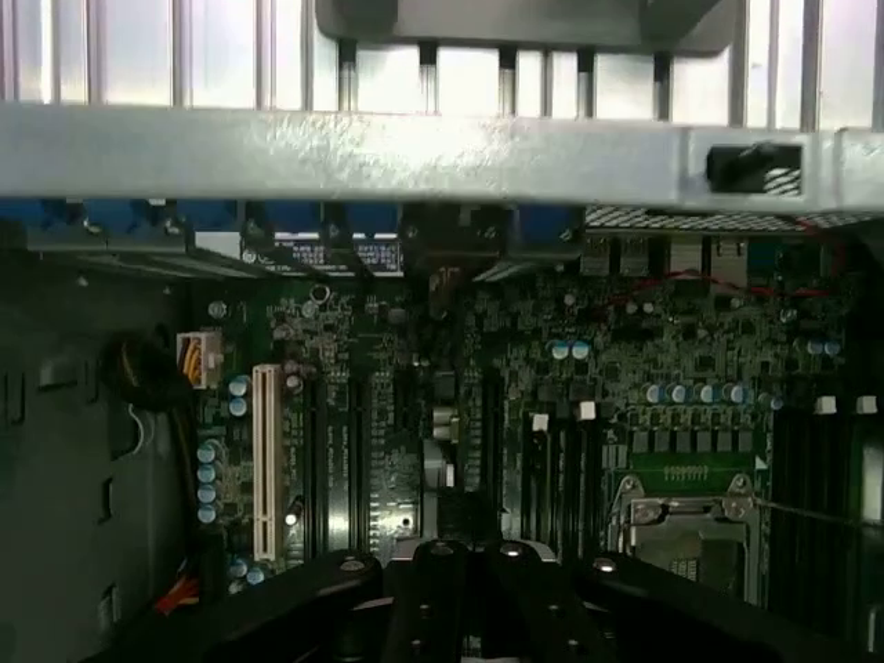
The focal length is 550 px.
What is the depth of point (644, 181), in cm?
10.4
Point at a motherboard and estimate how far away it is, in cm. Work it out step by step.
Pixel: (602, 394)
Edges: (198, 413), (776, 421)
Apparent size = √((776 − 198)² + (421 − 413)²) = 578 px
Real size ≈ 27.4 cm
Distance from the camera = focal length × real size ÷ apparent size = 550 × 27.4 ÷ 578 = 26.1 cm
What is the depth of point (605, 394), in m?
0.26
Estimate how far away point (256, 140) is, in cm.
9.8
